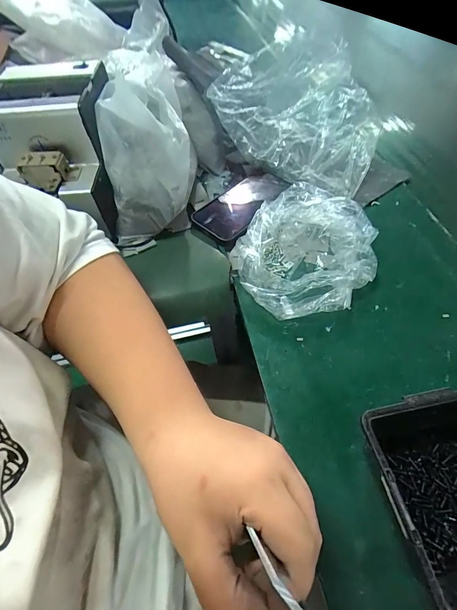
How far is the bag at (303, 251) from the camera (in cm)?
37.7
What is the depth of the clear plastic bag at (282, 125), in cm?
48.0
